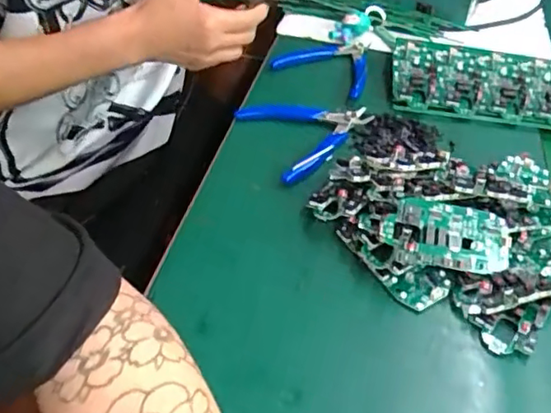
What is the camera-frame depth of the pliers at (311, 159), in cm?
54.9
